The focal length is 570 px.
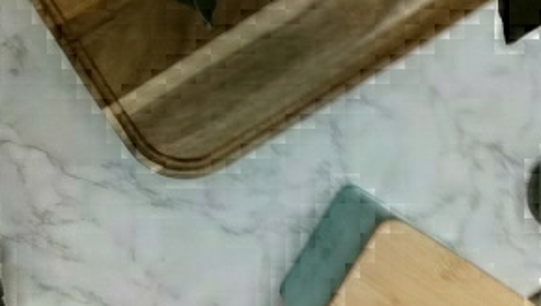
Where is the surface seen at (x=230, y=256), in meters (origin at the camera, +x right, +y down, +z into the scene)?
(-0.033, 0.086, 0.480)

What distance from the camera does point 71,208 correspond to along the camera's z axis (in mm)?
472

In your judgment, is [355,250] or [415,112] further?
[415,112]

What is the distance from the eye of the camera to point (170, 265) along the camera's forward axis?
1.571 ft

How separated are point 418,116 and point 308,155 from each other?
0.10 m

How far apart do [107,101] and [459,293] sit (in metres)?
0.29

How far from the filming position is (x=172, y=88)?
45.2cm

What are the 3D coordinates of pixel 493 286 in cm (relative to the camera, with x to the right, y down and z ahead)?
(12.6, 7.6, 33.7)

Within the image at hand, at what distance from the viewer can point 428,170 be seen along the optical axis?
480mm

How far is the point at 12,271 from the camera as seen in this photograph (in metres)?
0.47

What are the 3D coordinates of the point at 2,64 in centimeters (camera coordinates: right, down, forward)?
(-21.8, -7.2, 45.9)

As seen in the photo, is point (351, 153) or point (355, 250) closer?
point (355, 250)

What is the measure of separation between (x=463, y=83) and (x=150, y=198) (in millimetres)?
273

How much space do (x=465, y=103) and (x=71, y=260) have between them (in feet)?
1.14

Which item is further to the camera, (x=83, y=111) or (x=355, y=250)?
(x=83, y=111)

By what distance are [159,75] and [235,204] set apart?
122 millimetres

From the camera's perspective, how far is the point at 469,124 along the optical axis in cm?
47.9

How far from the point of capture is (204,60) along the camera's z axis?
1.477 ft

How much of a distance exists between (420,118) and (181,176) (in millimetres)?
200

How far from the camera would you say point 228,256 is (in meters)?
0.48

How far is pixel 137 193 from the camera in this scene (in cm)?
47.3
